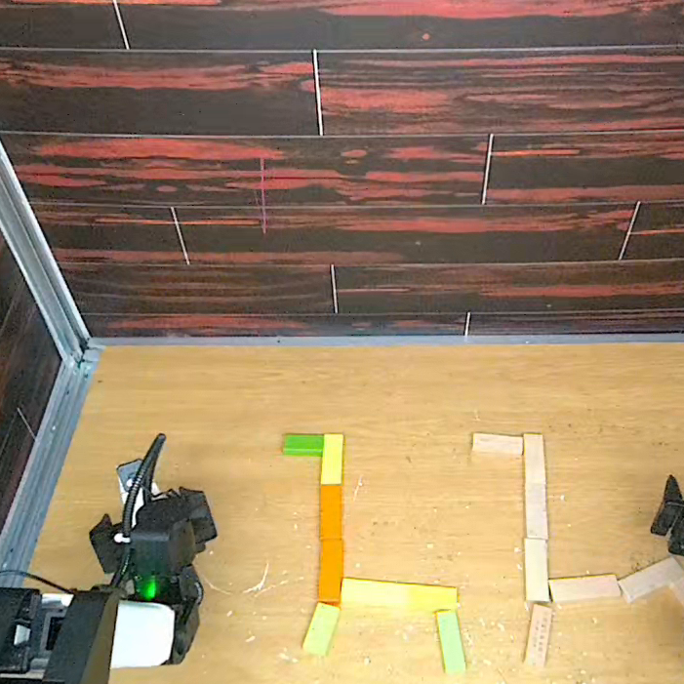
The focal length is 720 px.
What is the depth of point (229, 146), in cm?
96.1
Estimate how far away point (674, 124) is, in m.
0.946
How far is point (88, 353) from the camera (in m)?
1.238
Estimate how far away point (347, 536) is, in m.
0.995
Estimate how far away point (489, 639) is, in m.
0.895
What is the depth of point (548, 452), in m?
1.070
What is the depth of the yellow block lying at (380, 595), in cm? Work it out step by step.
Edge pixels: (342, 594), (417, 596)
True span ≈ 9.9 cm
Span in pixels = √((417 − 342)² + (596 − 594)²) = 75 px
Distance = focal length × true span ÷ span in pixels = 720 × 9.9 ÷ 75 = 95.0 cm
